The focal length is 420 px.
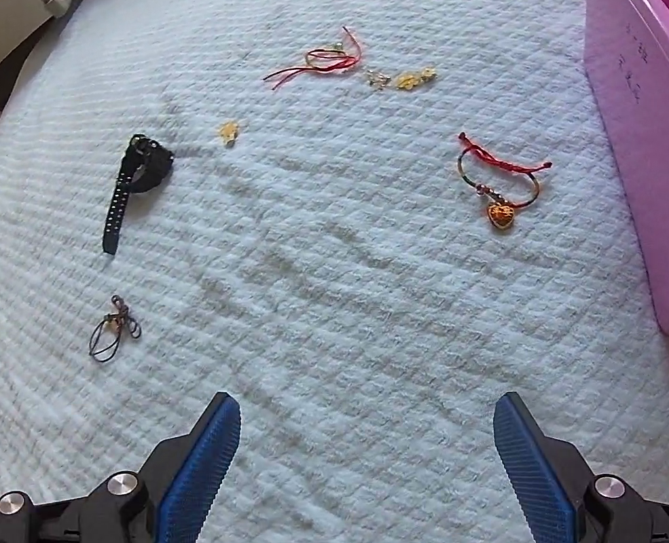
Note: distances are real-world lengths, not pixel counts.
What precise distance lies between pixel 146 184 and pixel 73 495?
0.347m

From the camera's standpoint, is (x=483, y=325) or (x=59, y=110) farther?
(x=59, y=110)

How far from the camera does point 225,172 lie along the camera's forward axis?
40.0 cm

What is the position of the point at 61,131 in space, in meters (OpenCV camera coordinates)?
(-0.452, -0.237, 0.554)

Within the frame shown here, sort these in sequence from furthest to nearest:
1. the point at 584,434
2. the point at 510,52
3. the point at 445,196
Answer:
the point at 510,52, the point at 445,196, the point at 584,434

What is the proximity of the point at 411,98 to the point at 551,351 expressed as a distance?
265 mm

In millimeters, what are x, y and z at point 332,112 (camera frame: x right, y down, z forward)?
(-4, -157, 391)

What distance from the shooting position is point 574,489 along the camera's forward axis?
0.200 ft

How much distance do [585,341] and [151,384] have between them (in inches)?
14.35

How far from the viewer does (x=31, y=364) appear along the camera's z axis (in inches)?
16.18

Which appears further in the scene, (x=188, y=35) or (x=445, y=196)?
(x=188, y=35)

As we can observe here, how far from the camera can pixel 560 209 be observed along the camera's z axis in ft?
0.982

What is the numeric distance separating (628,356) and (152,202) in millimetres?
472

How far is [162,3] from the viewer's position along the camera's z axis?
61.1 cm

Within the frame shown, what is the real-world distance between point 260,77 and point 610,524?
49.6cm

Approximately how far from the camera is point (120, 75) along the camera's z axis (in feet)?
1.804

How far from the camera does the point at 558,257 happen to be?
288mm

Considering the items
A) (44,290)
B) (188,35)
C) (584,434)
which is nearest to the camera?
(584,434)

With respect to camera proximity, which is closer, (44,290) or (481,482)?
(481,482)

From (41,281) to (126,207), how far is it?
0.545 ft

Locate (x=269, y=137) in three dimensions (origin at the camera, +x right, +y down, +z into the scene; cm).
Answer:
(-6.6, -13.5, 40.3)

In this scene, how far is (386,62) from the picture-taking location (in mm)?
400

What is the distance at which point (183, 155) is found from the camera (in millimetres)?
437
